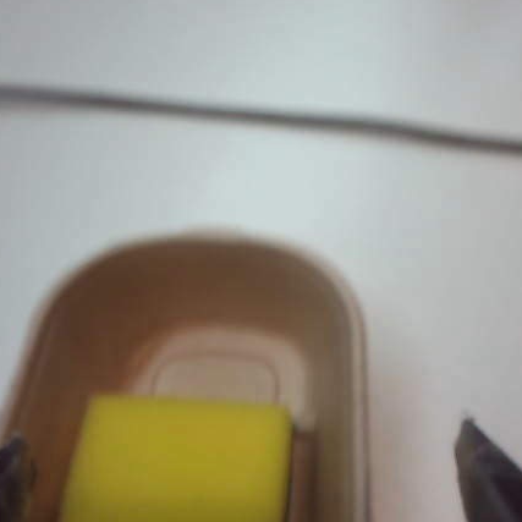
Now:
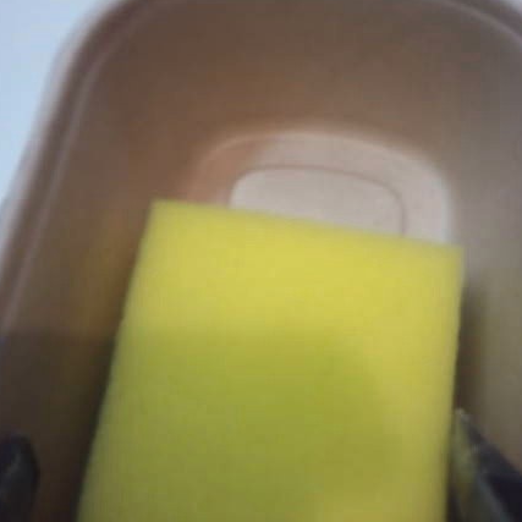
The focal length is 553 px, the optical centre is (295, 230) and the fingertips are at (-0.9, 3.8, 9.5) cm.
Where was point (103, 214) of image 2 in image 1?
[66, 407]
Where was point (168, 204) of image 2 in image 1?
[100, 397]
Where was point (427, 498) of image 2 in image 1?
out of view
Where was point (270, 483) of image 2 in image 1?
out of view
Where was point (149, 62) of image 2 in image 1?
[94, 306]
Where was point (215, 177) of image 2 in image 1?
[145, 368]
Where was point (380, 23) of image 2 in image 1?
[236, 269]
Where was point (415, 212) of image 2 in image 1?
[283, 378]
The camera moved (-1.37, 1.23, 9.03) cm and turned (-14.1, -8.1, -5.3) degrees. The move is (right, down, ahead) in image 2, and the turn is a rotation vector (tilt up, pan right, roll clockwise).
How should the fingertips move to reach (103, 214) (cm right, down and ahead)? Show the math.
In image 1: (66, 407)
Lens distortion: too large to triangulate
Depth by eye ≈ 12.6 cm
Right of the camera = (x − centre x) × depth / focal length = (103 − 295) × 12.6 / 553 = -4.4 cm
Down from the camera = (y − centre y) × depth / focal length = (214 − 230) × 12.6 / 553 = -0.4 cm
Offset = (right, down, depth) − fingertips = (-4.4, -0.4, 12.6) − (-0.9, 3.8, 9.5) = (-3.5, -4.2, 3.1) cm
If I closed now, would that point be between the fingertips? no
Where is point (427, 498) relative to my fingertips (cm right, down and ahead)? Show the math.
In image 1: out of view, so can't triangulate
Depth by eye ≈ 9.6 cm
Right of the camera = (x − centre x) × depth / focal length = (427 − 295) × 9.6 / 553 = 2.3 cm
Down from the camera = (y − centre y) × depth / focal length = (498 − 230) × 9.6 / 553 = 4.7 cm
Offset = (right, down, depth) − fingertips = (2.3, 4.7, 9.6) − (-0.9, 3.8, 9.5) = (3.2, 0.9, 0.1) cm
If I closed now, would that point be between the fingertips? maybe
